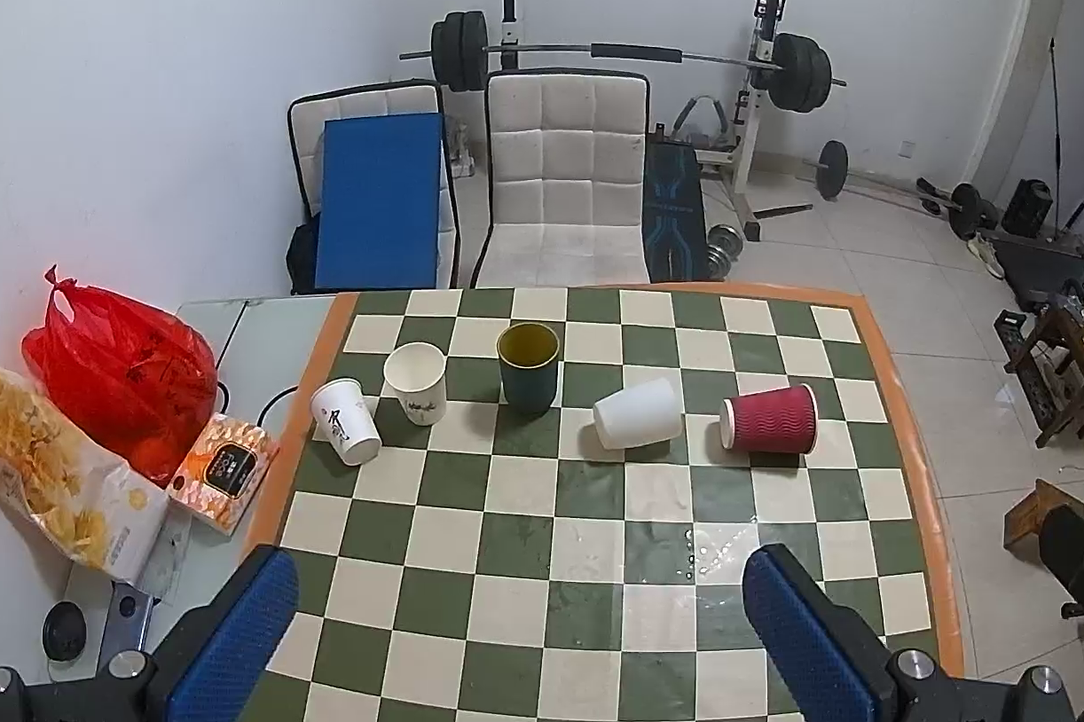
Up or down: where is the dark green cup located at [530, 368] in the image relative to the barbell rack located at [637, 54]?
down
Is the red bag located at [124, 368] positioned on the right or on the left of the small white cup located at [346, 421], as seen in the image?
left
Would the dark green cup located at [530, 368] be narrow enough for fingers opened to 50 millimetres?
No.
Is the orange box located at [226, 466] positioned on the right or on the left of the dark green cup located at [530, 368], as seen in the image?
left
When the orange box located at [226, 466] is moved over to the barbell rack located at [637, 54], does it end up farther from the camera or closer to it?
farther
